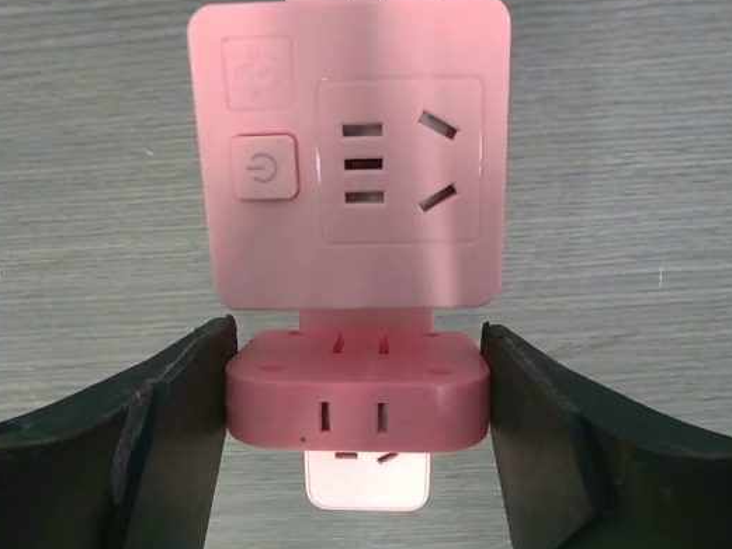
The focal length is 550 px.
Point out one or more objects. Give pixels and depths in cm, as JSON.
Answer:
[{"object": "pink adaptor", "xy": [357, 405], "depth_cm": 11.2}, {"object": "pink socket", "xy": [353, 159], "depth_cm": 11.0}, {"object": "button", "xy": [264, 169], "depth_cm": 11.1}, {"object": "table", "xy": [676, 145], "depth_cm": 19.0}]

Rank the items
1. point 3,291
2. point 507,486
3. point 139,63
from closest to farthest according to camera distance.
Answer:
point 507,486 → point 139,63 → point 3,291

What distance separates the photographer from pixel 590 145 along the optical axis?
0.191 meters

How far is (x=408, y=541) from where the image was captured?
253mm

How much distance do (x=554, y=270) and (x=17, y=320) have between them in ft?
0.697

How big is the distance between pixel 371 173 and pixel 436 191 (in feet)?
0.045

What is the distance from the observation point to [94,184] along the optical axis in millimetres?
200

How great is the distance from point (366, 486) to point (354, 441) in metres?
0.041

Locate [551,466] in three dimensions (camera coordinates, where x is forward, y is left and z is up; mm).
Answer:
(95, -32, -33)

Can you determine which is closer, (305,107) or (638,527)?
(638,527)

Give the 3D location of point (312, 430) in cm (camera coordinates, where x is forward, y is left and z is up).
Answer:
(11.5, 1.1, -3.3)

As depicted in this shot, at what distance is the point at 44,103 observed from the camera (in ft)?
0.627

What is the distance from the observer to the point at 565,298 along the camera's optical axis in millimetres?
211

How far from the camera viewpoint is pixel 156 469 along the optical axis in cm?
9.6

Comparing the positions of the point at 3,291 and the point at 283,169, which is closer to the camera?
the point at 283,169

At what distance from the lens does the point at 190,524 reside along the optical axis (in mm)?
114

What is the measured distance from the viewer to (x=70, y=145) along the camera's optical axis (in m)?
0.196

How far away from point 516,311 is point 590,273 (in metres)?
0.031
